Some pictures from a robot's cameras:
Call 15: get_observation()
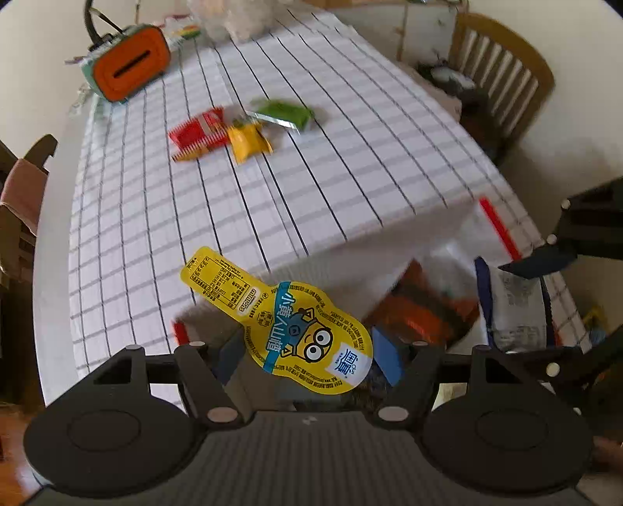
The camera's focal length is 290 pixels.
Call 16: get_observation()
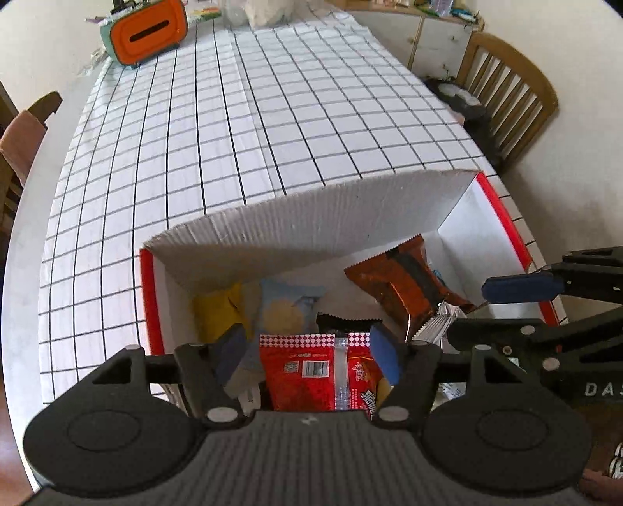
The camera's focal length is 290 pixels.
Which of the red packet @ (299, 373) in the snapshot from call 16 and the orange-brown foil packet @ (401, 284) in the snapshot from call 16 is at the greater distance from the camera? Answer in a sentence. It would be the orange-brown foil packet.
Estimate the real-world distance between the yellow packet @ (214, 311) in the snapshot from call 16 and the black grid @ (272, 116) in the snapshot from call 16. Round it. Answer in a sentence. It's about 11 inches.
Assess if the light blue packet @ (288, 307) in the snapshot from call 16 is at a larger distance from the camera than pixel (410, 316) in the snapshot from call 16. Yes
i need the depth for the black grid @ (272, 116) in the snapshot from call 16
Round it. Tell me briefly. 15 inches from the camera.
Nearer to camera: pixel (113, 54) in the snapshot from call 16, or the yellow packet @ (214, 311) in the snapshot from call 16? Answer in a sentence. The yellow packet @ (214, 311) in the snapshot from call 16 is nearer.
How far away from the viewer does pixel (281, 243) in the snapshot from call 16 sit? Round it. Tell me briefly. 9 inches or so.
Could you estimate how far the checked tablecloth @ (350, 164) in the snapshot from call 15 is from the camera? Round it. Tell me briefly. Roughly 15 inches.
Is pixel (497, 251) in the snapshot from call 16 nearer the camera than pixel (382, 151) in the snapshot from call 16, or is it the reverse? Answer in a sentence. Pixel (497, 251) in the snapshot from call 16 is closer to the camera.
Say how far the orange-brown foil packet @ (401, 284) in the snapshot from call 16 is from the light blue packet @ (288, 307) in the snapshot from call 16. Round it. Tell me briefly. About 4 inches, straight-line.
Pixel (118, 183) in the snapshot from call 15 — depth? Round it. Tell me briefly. Somewhere near 16 inches.
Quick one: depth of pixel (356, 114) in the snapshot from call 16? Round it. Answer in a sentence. I'd estimate 16 inches.
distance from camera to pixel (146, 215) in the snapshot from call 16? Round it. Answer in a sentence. I'd estimate 12 inches.
